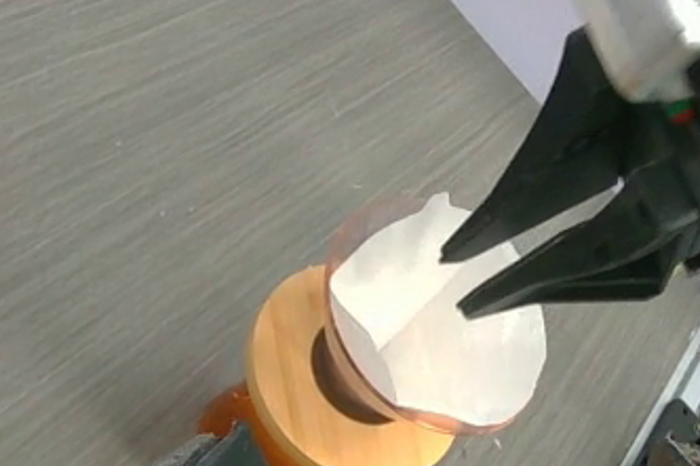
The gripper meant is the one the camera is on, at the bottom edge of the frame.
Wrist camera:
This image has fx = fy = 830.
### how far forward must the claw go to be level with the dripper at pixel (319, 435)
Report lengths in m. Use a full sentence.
The dripper at pixel (319, 435) lies ahead of the gripper tips, along the gripper axis, by 0.139 metres.

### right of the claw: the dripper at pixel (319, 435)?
no

